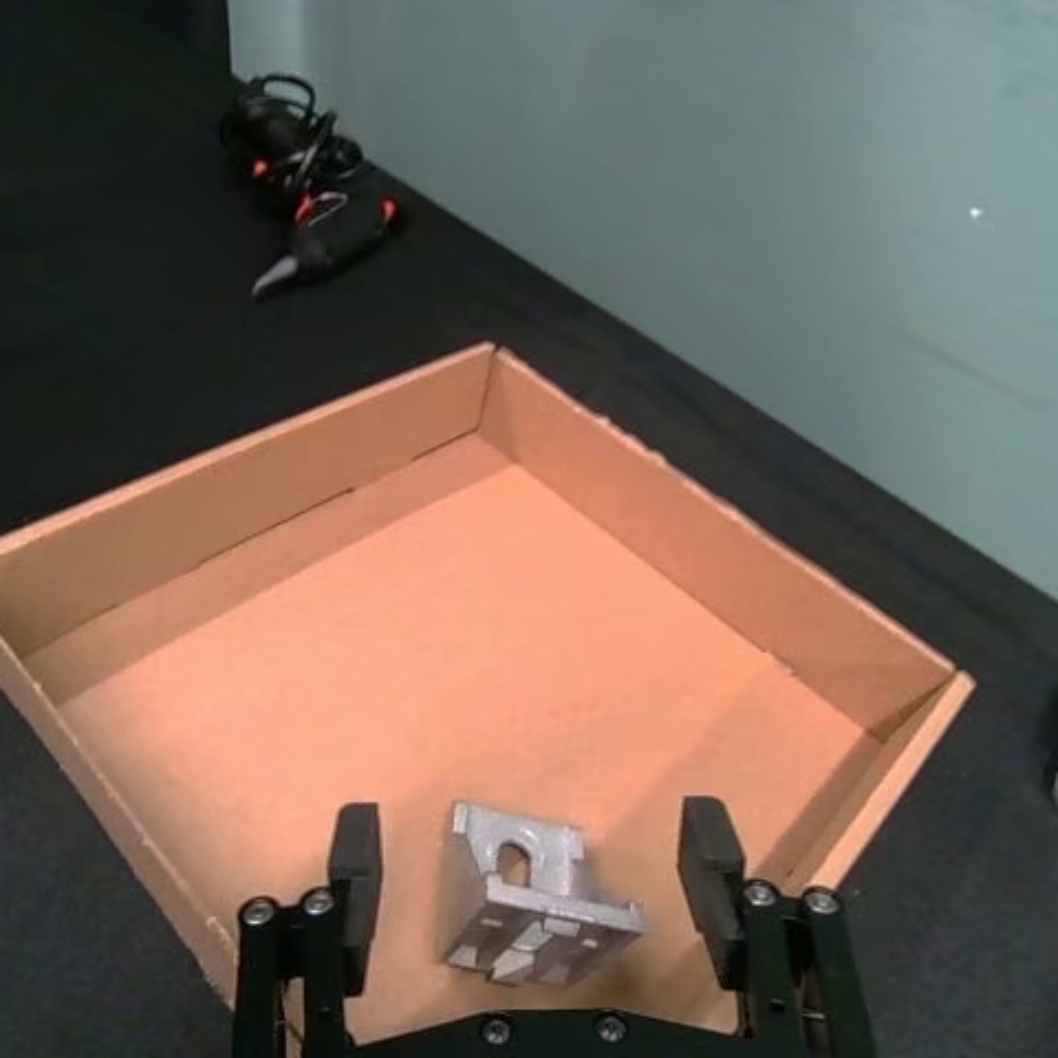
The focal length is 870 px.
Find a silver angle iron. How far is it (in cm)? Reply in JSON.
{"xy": [534, 913], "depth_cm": 17.8}
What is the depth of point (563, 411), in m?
0.318
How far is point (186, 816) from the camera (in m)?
0.221
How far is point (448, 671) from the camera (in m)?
0.268
